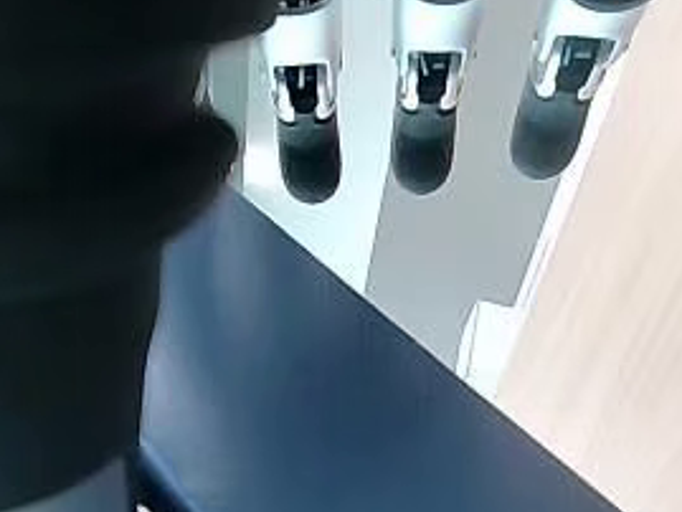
Find the distance between the surface at [102, 498] and the camera. No need to be exact. Use a full sentence.

The surface at [102, 498] appears at a camera distance of 3 in.

If you stretched a string from the surface at [112, 92] straight to the surface at [95, 366], how long would it be? No need to be exact. Use a full sentence.

Between the surface at [112, 92] and the surface at [95, 366], the distance is 1 in.

How far back from the lens is the surface at [206, 46]? No need to be exact. Use a full sentence.

From the viewpoint of this photo, the surface at [206, 46] is 3 in away.

Which is farther away in this picture, the surface at [95, 366] or the surface at [576, 34]? Use a full sentence.

As for the surface at [95, 366] and the surface at [576, 34], the farther away is the surface at [576, 34].

camera to the surface at [193, 44] distance pls
No need to be exact. Use a full sentence.

The surface at [193, 44] is at a depth of 3 in.

